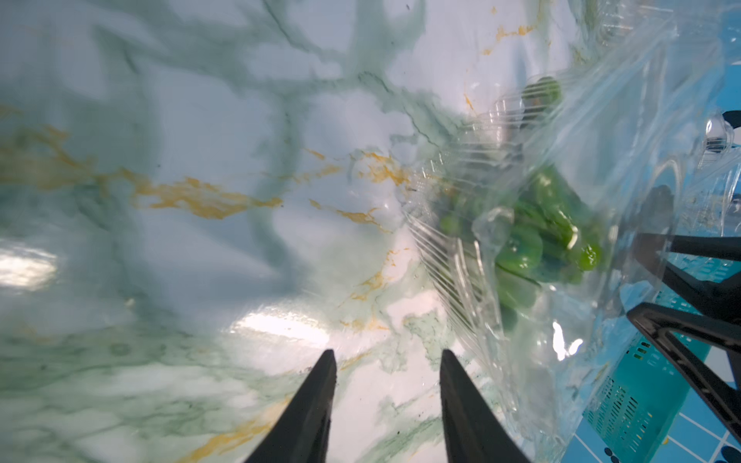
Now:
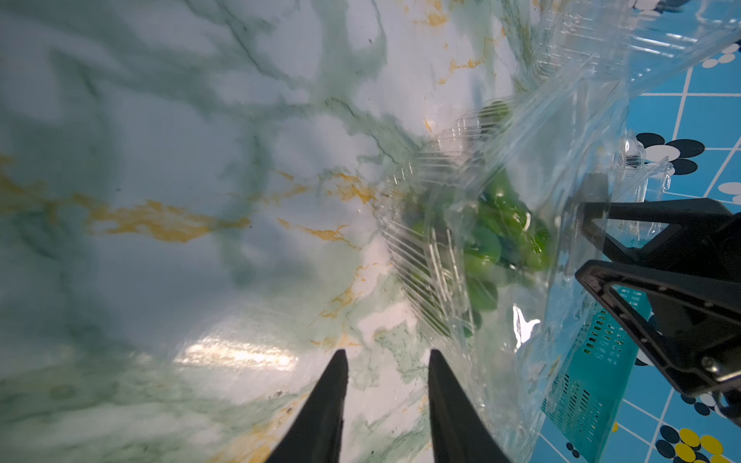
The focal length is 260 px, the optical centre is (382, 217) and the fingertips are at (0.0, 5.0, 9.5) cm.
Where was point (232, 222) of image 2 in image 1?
[264, 201]
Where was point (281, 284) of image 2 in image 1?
[311, 265]
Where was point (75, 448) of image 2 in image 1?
[132, 399]
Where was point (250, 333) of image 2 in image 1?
[282, 310]
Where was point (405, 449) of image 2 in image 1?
[431, 433]
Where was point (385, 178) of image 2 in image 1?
[420, 159]
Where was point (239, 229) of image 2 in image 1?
[271, 208]
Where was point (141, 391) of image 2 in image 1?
[185, 354]
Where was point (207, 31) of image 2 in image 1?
[239, 3]
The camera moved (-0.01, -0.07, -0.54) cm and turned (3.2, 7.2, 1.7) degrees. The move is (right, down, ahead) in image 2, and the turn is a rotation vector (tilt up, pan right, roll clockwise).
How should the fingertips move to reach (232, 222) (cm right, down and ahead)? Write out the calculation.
Same point in image 1: (264, 201)
Lens distortion: small
Without the rotation = (264, 201) rotated by (-3.2, -7.2, -1.7) degrees = (222, 219)
Disparity in x = 222 − 232 = -10 px
Pixels from centre = 222 − 382 = -160 px
Depth = (focal length × move right − pixels from centre × move ahead) / disparity = (260 × (-0.01) − (-160) × (-0.54)) / (-10) = (-2.6 − 86.4) / (-10) = -89 / (-10) = 8.9 cm
Right of the camera = (x − centre x) × depth / focal length = (232 − 382) × 8.9 / 260 = -5.1 cm
Down from the camera = (y − centre y) × depth / focal length = (222 − 217) × 8.9 / 260 = 0.2 cm
From the fingertips = (right, down, depth) − fingertips = (-5.1, 0.2, 8.9) − (0.0, 5.0, 9.5) = (-5.1, -4.8, -0.6) cm
Between the fingers? no
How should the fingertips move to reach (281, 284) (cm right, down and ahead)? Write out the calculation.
Same point in image 1: (311, 265)
Lens distortion: small
Without the rotation = (311, 265) rotated by (-3.2, -7.2, -1.7) degrees = (275, 285)
Disparity in x = 275 − 281 = -6 px, too small to triangulate
Depth by eye ≈ 11.0 cm
Right of the camera ≈ -4.3 cm
Down from the camera ≈ 2.6 cm
From the fingertips = (right, down, depth) − fingertips = (-4.3, 2.6, 11.0) − (0.0, 5.0, 9.5) = (-4.3, -2.4, 1.5) cm
Between the fingers? no
